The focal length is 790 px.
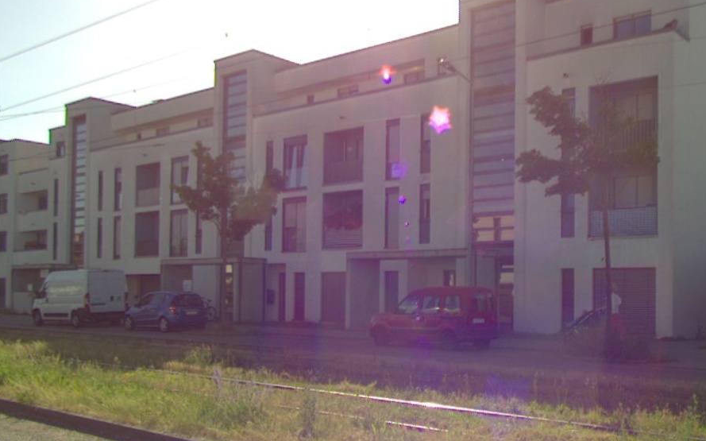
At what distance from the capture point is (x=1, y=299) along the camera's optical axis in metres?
61.1

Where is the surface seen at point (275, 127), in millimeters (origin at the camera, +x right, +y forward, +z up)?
(-3649, 38700, 4312)

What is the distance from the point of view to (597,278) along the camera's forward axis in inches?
1047

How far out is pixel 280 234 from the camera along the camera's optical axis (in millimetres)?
37897

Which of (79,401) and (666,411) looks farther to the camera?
(666,411)

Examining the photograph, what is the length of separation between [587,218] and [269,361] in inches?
575

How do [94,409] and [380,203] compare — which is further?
[380,203]

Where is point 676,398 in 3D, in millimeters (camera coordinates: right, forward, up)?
(4753, 11226, -2530)

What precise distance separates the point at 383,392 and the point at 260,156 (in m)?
28.1

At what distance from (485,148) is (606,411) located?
21752 millimetres

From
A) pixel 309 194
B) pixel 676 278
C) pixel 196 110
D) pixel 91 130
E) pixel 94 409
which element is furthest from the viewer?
pixel 91 130

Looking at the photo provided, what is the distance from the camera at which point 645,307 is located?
25.4 meters

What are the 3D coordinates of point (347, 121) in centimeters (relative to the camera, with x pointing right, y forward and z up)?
(-19, 3539, 424)

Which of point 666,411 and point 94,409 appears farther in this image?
point 666,411

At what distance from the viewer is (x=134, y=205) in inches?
1843

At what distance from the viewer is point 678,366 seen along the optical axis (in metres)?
17.4

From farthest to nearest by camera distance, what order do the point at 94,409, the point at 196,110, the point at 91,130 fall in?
the point at 91,130 → the point at 196,110 → the point at 94,409

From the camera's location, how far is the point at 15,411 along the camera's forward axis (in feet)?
30.0

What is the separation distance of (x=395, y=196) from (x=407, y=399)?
2245 cm

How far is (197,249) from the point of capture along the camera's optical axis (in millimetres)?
42427

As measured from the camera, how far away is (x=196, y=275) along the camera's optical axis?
42.3 m

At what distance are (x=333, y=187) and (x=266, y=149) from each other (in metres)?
5.21

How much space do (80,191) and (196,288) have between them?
1528 centimetres
